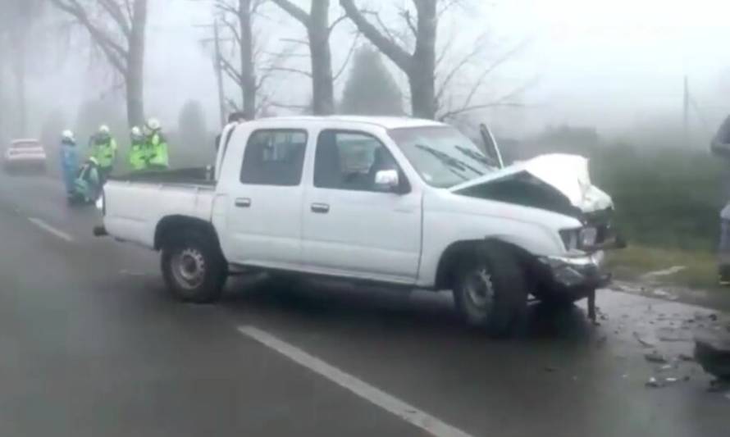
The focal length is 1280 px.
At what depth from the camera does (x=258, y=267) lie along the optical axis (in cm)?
1160

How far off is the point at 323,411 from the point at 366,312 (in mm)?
3713

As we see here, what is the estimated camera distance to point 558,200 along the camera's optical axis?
33.1ft

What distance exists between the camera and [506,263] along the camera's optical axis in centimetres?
1006

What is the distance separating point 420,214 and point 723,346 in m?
2.87

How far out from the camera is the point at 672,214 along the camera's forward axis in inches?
651

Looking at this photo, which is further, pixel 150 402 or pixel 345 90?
pixel 345 90

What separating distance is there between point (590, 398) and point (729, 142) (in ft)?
15.8

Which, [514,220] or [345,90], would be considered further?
[345,90]

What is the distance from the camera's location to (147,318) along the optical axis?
1151 cm

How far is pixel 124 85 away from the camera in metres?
47.0

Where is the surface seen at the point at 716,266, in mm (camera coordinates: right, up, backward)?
(3624, -499, -13227)

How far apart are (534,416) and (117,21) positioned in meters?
37.8

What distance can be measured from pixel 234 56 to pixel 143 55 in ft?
34.9

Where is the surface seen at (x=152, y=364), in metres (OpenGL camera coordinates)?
(-1.58, -1.08, -9.52)

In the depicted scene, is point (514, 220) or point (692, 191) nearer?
point (514, 220)

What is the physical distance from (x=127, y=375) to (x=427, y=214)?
9.09 ft

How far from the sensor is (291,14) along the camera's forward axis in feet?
77.3

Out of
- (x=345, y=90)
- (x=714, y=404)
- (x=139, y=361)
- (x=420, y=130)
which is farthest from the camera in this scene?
(x=345, y=90)

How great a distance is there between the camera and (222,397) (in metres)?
8.43

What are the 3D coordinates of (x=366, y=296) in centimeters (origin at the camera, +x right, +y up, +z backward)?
(1, -76, -1256)

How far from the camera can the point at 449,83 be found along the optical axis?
23.0 meters

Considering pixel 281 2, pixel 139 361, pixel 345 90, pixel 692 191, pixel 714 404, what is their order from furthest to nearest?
pixel 345 90 > pixel 281 2 > pixel 692 191 > pixel 139 361 > pixel 714 404
